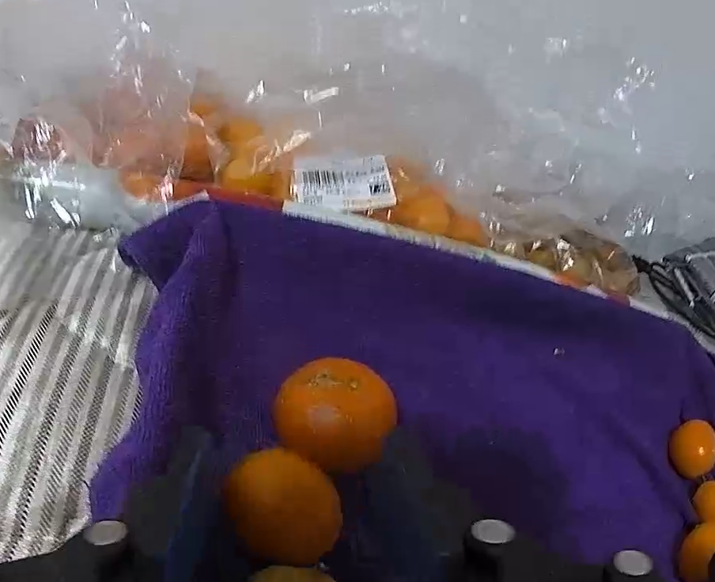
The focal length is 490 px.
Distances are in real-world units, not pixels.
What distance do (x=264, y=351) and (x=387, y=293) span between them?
70 millimetres

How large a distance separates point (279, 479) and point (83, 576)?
6.4cm

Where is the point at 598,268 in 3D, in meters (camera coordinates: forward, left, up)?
(0.347, -0.189, 0.019)

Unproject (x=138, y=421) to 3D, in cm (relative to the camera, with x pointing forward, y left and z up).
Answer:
(11.9, 5.9, -3.5)

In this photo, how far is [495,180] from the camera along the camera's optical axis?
1.027 ft

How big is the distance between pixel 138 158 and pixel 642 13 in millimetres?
419

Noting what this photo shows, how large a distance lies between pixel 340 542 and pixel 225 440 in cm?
5.1

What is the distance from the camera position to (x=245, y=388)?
0.565ft

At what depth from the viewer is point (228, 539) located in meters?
0.122

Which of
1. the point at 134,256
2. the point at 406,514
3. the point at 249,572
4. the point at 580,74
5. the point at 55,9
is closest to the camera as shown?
the point at 406,514

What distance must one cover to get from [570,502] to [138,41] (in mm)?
321

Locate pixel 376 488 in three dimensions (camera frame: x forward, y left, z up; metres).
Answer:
(0.103, -0.005, -0.044)

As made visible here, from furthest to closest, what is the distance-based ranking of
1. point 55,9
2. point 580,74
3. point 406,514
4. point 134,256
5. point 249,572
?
point 580,74 > point 55,9 > point 134,256 > point 249,572 > point 406,514

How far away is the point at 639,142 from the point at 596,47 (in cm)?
8.2

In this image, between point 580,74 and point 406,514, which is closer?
point 406,514

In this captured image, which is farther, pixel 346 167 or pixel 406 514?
pixel 346 167

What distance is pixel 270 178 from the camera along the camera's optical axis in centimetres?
27.1

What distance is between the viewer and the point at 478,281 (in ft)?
0.808

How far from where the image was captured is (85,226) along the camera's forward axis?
0.205 m

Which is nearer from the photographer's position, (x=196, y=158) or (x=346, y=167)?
(x=196, y=158)

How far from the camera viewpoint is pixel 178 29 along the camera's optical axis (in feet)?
0.906

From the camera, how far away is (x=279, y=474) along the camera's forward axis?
11.8cm

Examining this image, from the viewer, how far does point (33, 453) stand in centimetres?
12.9
